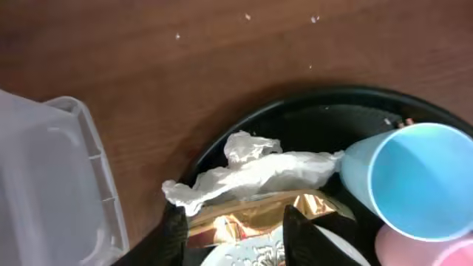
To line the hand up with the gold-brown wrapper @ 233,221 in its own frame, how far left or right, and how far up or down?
0.002 meters left and 0.073 meters down
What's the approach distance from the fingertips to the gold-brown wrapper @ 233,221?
roughly 0.069 meters
